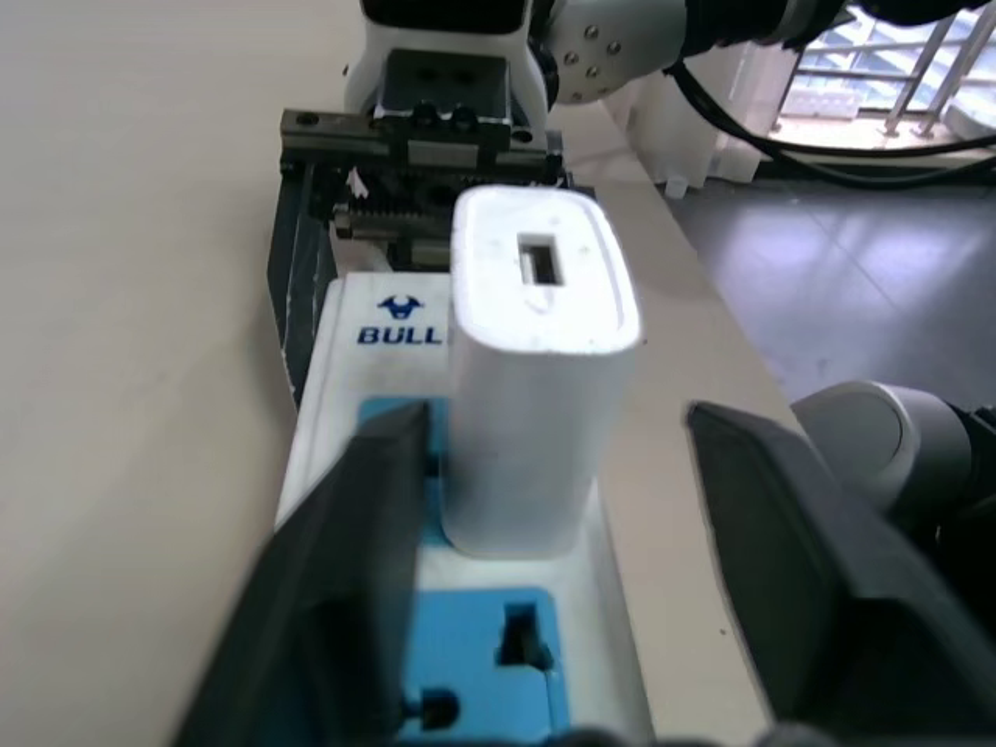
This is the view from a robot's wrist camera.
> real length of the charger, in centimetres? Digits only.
6
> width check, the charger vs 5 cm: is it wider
no
